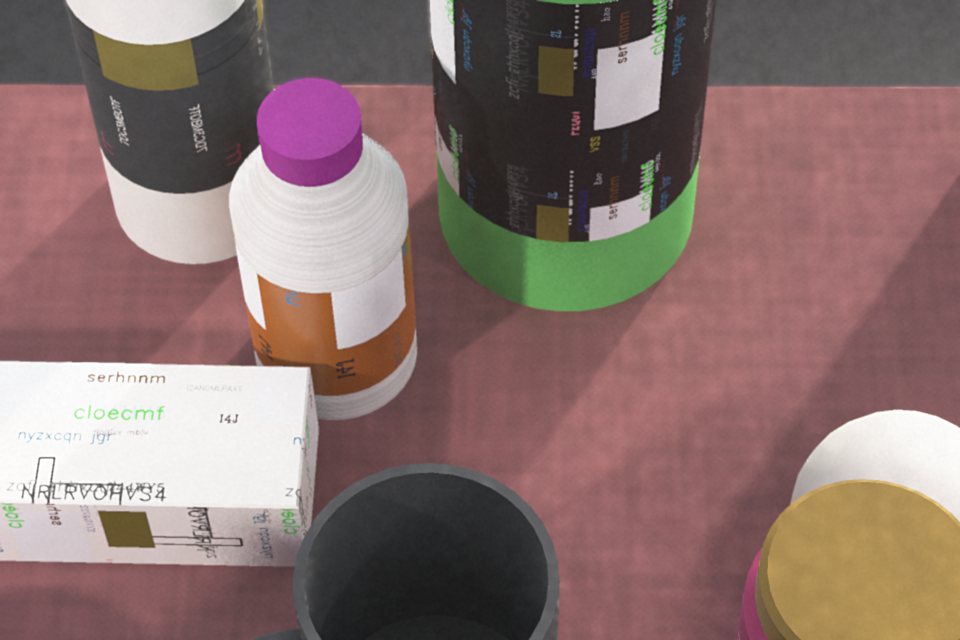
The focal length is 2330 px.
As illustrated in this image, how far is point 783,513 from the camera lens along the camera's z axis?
23.47 inches

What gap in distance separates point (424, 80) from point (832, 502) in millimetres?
1181

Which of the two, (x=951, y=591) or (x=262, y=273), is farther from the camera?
(x=262, y=273)

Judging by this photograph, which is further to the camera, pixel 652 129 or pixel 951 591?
pixel 652 129

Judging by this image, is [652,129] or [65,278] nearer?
[652,129]

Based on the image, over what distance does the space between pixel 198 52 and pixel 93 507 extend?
0.141 metres

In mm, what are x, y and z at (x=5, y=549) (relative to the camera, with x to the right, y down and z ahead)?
(-148, 71, 726)

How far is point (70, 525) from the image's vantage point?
2.336 feet

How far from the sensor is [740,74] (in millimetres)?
1747

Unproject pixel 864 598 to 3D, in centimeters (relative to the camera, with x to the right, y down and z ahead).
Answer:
(9.6, 6.9, 58.1)

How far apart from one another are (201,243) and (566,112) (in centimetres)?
15.5

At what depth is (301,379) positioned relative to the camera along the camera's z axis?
723 mm

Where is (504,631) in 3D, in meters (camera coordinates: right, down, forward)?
(0.007, 0.095, 0.709)

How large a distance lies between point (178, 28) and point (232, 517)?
148 mm

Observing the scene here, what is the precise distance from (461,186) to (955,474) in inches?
7.32

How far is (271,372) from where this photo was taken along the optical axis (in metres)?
0.725

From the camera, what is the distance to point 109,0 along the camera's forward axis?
686mm

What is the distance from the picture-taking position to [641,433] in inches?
29.77

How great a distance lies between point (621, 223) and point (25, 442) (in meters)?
0.199

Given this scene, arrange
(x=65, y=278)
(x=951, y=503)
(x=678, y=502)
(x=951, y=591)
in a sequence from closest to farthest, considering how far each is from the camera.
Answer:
1. (x=951, y=591)
2. (x=951, y=503)
3. (x=678, y=502)
4. (x=65, y=278)

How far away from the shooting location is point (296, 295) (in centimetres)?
70.1

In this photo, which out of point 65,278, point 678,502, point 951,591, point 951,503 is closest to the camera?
point 951,591

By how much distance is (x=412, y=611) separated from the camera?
0.713 metres
